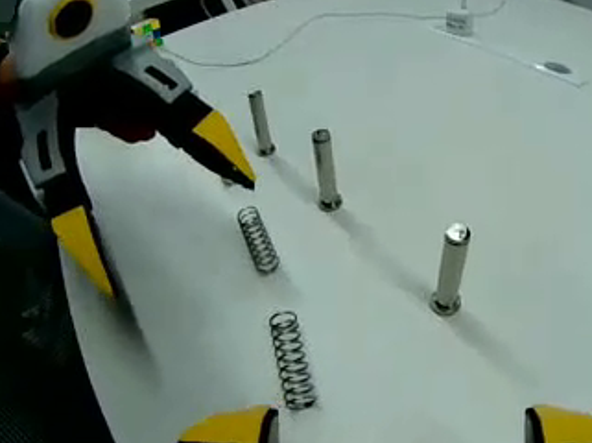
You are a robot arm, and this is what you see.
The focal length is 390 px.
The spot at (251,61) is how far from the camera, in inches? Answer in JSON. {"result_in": 20.2}
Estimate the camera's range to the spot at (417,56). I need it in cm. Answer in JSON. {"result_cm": 45.2}
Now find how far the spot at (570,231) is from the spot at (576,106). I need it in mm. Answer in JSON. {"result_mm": 212}
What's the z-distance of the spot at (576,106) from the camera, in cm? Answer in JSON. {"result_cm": 32.8}
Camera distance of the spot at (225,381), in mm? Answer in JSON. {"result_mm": 192}
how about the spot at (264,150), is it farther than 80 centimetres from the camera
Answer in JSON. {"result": false}
